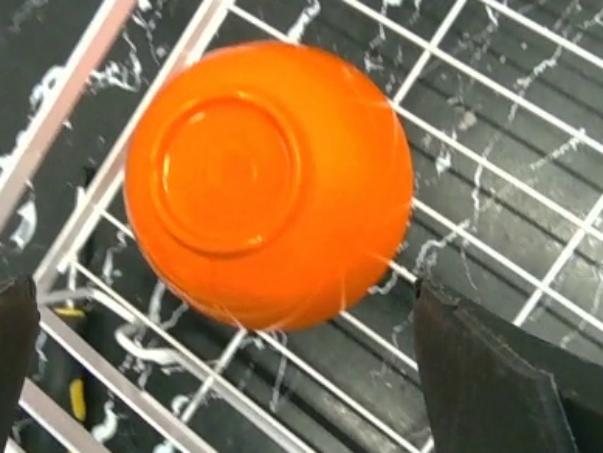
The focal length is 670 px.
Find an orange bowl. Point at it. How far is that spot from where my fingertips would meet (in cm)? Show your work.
Where the fingertips would meet: at (219, 296), depth ~ 14.9 cm
Orange bowl: at (270, 171), depth ~ 22.4 cm
Ahead = object depth - fingertip depth = 22.4 - 14.9 = 7.5 cm
Right of the fingertips ~ 1.3 cm
Down from the fingertips ~ -3.2 cm
Straight-line distance = sqrt(ahead**2 + right**2 + down**2) = sqrt(7.5**2 + 1.3**2 + (-3.2)**2) = 8.3 cm
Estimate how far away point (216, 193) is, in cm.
22.8
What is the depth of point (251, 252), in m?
0.226
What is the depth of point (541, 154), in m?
0.291
